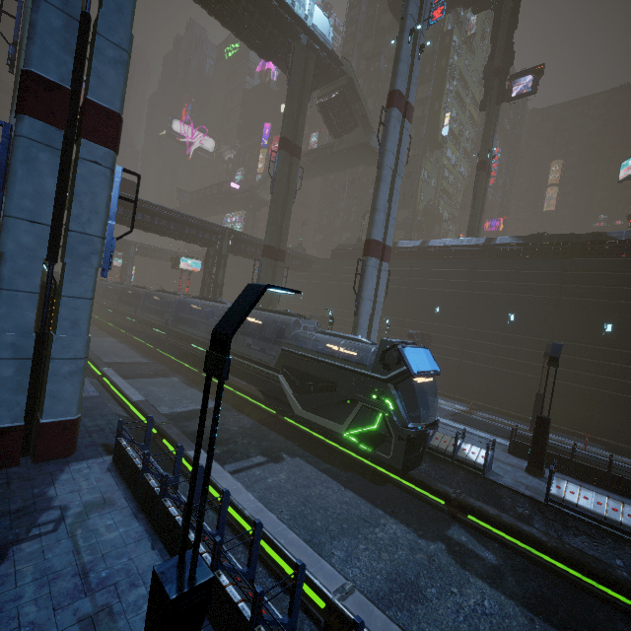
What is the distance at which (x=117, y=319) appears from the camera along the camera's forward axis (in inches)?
1471

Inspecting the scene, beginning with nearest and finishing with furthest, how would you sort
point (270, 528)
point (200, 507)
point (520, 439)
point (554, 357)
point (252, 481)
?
point (200, 507) < point (270, 528) < point (252, 481) < point (554, 357) < point (520, 439)

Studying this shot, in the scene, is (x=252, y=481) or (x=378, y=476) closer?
(x=252, y=481)

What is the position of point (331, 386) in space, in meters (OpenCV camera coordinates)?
(0.73, 3.20, 14.14)

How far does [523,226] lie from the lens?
76.8 m

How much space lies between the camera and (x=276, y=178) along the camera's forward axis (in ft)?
85.9

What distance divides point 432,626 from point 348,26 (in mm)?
74051

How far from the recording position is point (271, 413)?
1841 cm

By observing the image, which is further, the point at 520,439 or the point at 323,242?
the point at 323,242

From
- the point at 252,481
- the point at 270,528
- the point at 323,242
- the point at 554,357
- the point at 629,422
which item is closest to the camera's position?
the point at 270,528

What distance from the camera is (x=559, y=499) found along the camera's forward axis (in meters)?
11.0

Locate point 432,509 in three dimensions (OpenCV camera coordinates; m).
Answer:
(4.27, 7.09, 11.54)

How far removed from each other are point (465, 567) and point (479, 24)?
73146 mm

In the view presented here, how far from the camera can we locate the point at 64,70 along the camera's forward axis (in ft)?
27.0

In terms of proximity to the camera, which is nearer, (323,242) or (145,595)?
(145,595)

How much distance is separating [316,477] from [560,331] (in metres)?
21.3

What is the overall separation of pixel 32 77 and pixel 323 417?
47.9ft

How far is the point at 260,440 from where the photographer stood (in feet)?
49.5

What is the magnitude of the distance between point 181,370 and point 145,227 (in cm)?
1262

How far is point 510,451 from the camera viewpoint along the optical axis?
15.3m

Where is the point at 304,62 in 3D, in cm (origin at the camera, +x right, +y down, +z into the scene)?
(-97, -2174, 2712)

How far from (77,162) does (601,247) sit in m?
29.9

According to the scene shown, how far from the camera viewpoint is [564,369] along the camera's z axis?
22.5 m
